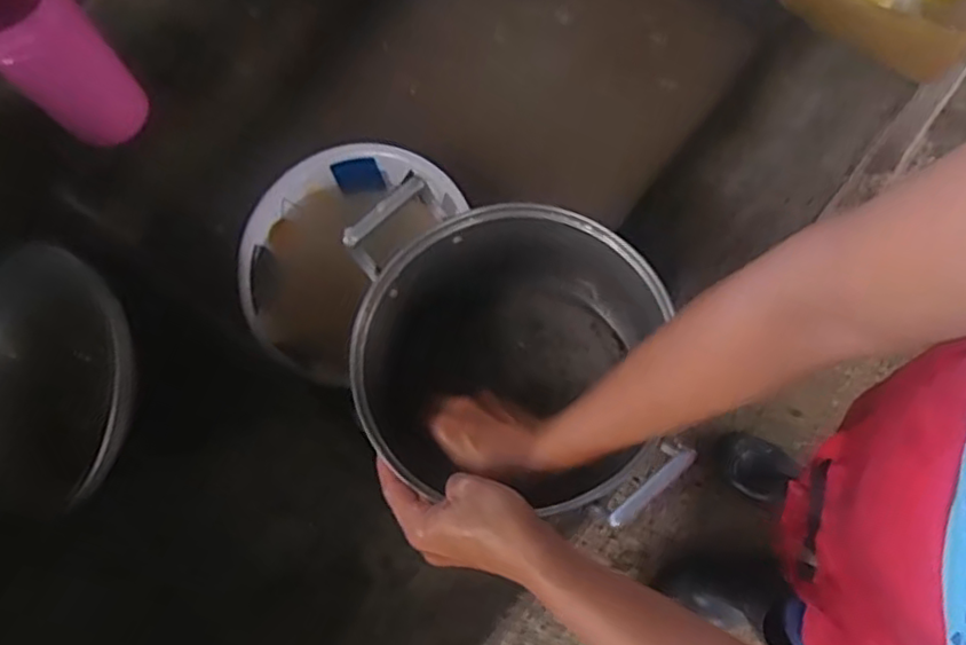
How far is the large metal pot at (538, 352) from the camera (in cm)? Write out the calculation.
Edges: (355, 317), (672, 315)
Physical span ~ 23.3 cm
Apparent span = sqrt((672 - 355)**2 + (317 - 315)**2) = 317 px
Focal length ~ 710 px
Depth = focal length * physical span / apparent span = 710 * 23.3 / 317 = 52.2 cm
